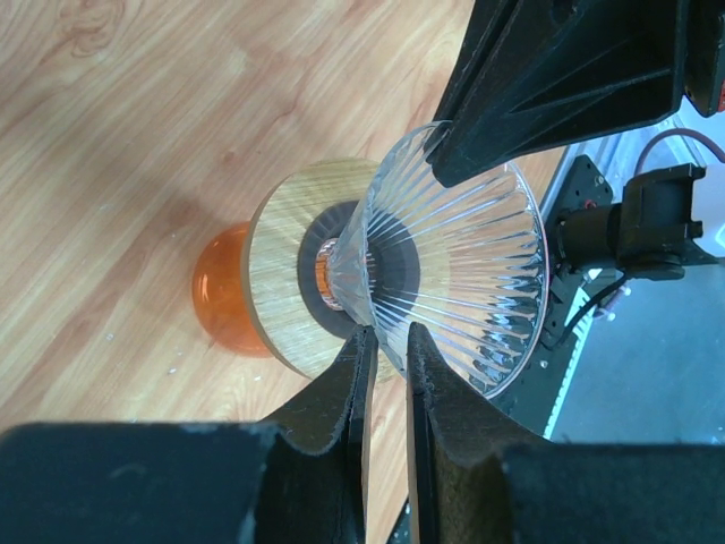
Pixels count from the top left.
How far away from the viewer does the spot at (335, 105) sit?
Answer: 14.8 inches.
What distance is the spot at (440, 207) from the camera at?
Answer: 7.7 inches.
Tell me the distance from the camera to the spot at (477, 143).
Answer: 6.2 inches.
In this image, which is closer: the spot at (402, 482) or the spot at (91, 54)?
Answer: The spot at (91, 54).
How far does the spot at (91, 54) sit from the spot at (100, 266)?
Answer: 4.8 inches.
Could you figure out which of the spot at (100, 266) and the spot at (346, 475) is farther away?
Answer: The spot at (100, 266).
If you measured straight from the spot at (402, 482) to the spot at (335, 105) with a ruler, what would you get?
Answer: 11.8 inches.
